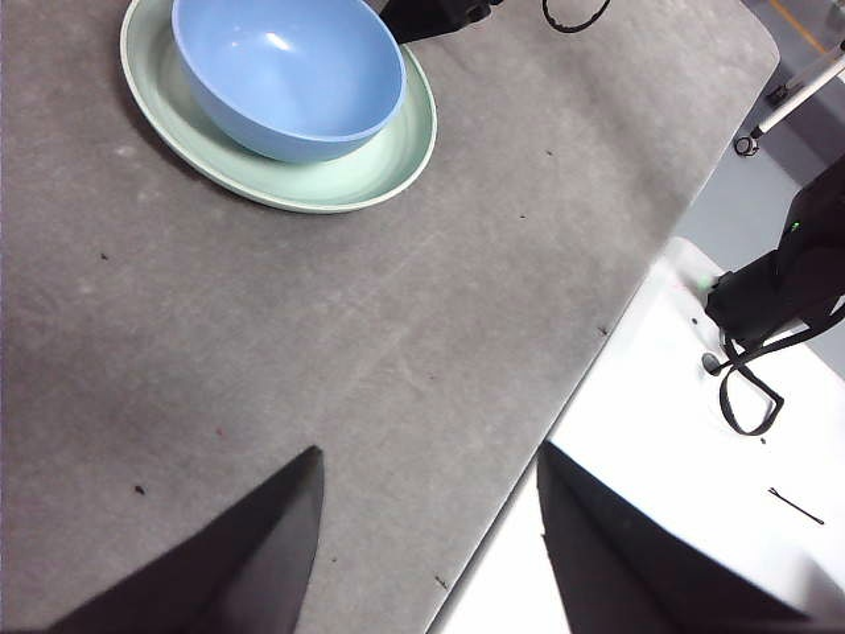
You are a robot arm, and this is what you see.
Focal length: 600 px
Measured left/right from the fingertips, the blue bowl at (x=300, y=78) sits 3.6 in to the left.
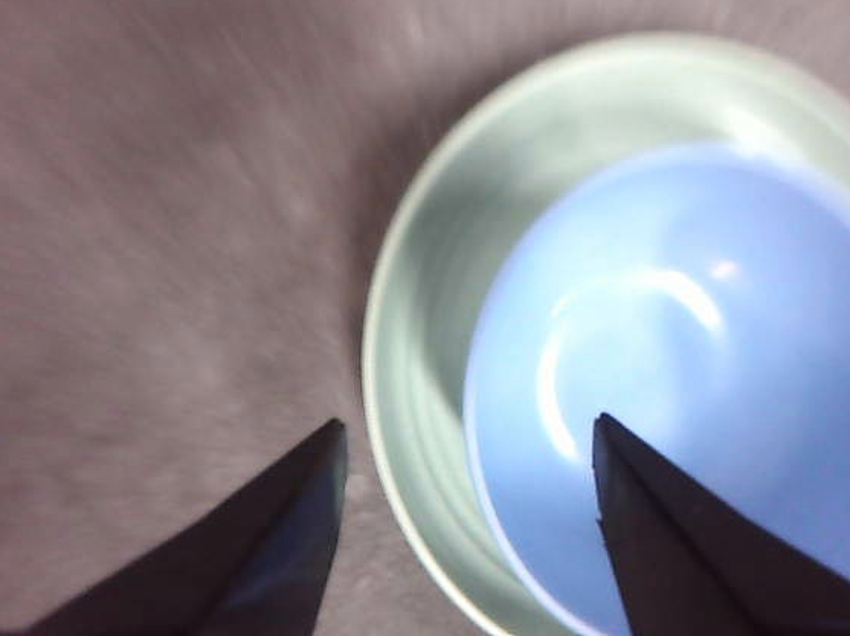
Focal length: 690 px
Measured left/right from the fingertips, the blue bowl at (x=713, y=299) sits 3.3 in to the right.
